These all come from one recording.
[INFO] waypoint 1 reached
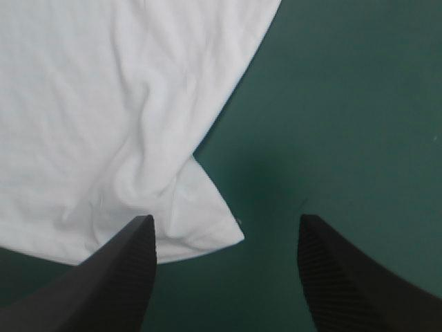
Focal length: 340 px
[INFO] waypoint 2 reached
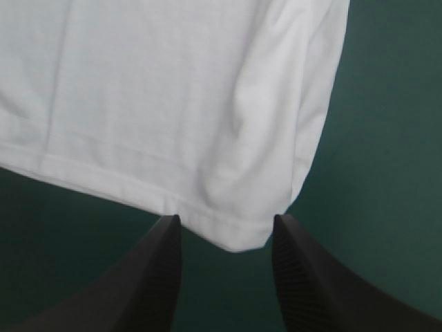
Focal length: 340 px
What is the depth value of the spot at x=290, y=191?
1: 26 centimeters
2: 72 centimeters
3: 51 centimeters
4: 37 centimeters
1
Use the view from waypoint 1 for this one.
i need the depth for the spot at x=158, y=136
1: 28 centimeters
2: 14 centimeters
1
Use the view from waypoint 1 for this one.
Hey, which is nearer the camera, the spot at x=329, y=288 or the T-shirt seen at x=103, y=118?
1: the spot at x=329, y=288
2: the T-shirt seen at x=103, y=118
1
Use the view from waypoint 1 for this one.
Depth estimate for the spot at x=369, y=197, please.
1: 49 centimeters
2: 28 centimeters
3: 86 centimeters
2
